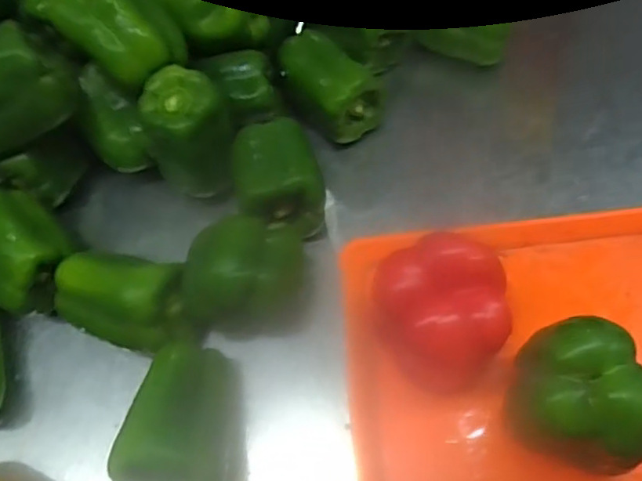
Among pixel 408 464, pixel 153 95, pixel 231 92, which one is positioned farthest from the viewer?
pixel 231 92

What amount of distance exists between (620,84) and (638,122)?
5.4cm

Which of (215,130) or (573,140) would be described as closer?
(215,130)

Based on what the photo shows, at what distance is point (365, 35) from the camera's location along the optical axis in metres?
0.590

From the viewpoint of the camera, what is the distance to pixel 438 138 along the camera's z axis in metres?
0.588

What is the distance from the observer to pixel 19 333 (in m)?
0.550

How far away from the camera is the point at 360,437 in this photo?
1.158 ft

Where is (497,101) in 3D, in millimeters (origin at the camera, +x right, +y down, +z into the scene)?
(188, -148, 609)

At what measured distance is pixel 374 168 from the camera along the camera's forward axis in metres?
0.597

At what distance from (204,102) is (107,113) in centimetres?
11.7

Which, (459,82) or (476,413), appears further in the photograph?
(459,82)

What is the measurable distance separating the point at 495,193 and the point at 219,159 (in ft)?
0.879

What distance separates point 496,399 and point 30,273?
1.263 ft

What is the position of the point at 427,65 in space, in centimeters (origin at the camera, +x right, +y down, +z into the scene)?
(11.6, -19.0, 62.5)

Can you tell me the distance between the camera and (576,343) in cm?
27.9

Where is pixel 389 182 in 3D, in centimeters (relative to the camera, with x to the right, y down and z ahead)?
(6.9, -5.9, 58.2)

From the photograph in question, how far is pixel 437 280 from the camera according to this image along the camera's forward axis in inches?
12.31

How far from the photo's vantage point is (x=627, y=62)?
0.617 meters

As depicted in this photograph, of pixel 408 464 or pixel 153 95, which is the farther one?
pixel 153 95

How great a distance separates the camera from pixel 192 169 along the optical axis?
0.527m

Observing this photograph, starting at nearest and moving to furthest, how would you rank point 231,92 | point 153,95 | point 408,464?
1. point 408,464
2. point 153,95
3. point 231,92

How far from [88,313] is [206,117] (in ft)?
0.630

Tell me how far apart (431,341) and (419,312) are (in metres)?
0.016
